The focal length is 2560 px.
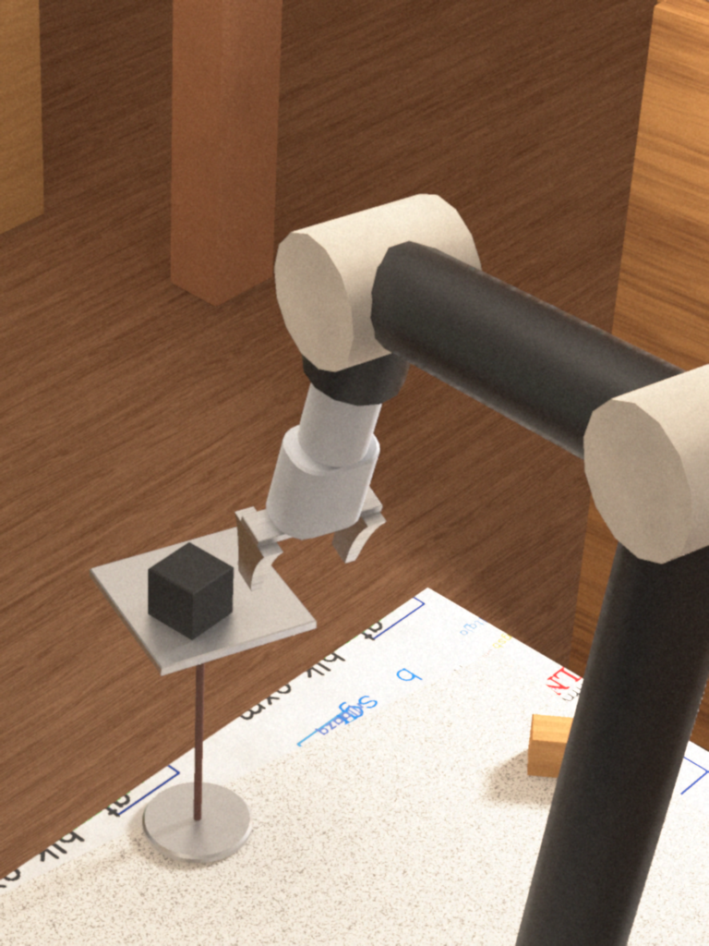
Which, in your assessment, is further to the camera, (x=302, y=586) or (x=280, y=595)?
(x=302, y=586)

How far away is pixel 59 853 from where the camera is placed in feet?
6.344

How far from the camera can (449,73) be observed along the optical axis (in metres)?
4.293

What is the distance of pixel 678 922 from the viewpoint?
1906 mm

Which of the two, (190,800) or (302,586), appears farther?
(302,586)

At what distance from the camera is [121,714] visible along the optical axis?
2962 millimetres

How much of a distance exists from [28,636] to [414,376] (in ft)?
2.482

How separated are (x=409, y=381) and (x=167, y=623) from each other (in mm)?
1778

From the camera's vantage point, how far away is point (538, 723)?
202.0 centimetres

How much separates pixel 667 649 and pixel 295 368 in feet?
7.556

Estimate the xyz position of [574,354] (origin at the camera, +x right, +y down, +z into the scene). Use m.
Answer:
(0.110, -0.059, 1.282)

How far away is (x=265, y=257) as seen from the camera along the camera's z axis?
3.707 meters

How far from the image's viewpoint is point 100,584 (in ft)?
6.015

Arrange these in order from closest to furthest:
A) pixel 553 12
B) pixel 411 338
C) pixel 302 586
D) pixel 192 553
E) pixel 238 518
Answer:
pixel 411 338, pixel 238 518, pixel 192 553, pixel 302 586, pixel 553 12

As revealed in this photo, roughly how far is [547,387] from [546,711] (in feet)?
2.762

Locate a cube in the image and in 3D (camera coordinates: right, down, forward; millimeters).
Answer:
[190,590], at (-113, 81, 1764)

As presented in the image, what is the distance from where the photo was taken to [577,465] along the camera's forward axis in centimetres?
340.5

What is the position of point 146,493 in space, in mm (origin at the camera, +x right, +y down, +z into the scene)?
(-268, 27, 3307)
